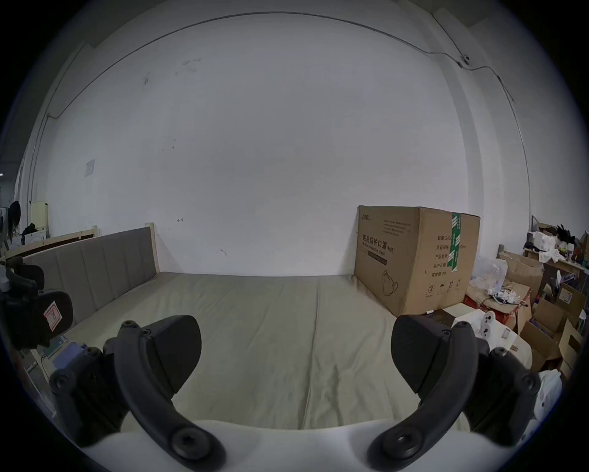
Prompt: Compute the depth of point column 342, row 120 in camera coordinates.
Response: I'd say 1.027 m.

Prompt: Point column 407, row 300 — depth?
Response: About 0.615 m.

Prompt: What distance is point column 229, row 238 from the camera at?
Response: Roughly 1.113 m from the viewpoint.

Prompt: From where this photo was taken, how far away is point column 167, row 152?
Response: Maybe 0.967 m.

